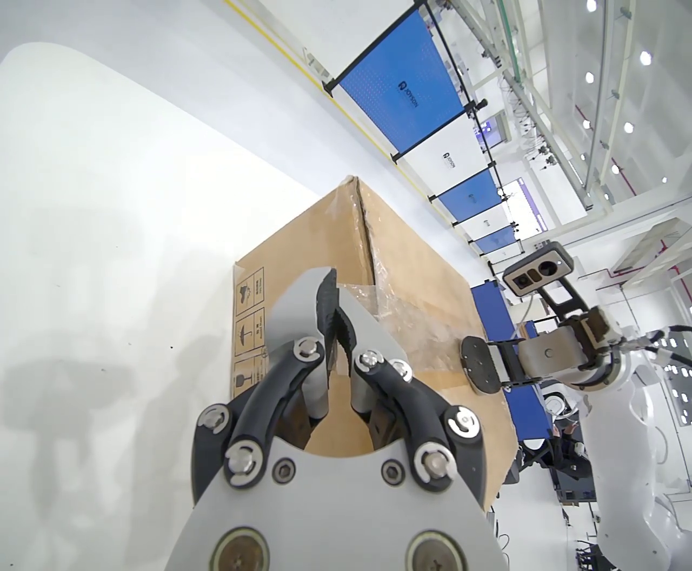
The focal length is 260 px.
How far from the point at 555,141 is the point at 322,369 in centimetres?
714.7

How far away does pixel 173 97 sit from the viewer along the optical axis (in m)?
1.11

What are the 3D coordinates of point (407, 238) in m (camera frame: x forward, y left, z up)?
(0.250, -0.070, 0.051)

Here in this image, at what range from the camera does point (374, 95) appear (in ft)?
9.28

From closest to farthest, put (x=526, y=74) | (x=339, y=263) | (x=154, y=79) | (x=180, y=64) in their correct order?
(x=339, y=263) → (x=154, y=79) → (x=180, y=64) → (x=526, y=74)

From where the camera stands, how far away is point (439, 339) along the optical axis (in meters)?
0.23

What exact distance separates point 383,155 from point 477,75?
2.44m

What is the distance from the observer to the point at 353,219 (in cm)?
18.8

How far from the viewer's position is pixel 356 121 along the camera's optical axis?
3004mm

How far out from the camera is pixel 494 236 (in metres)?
5.49

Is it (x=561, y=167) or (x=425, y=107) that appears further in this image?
(x=561, y=167)

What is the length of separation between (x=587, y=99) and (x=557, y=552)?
7.58 meters

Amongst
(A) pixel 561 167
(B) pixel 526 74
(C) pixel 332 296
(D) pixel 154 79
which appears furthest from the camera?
(A) pixel 561 167

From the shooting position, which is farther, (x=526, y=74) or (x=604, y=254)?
(x=604, y=254)

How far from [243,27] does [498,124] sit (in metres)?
5.00

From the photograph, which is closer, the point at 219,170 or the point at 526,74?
the point at 219,170

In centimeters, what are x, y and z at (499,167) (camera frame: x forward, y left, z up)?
(527.6, -343.8, 259.5)

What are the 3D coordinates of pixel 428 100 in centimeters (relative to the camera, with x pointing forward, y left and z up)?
(297.1, -110.2, 226.0)

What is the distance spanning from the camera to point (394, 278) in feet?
0.63

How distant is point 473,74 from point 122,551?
575.4cm

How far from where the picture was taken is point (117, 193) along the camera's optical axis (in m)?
0.20

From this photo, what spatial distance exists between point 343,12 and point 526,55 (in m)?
4.16

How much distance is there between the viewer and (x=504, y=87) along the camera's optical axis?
13.903ft
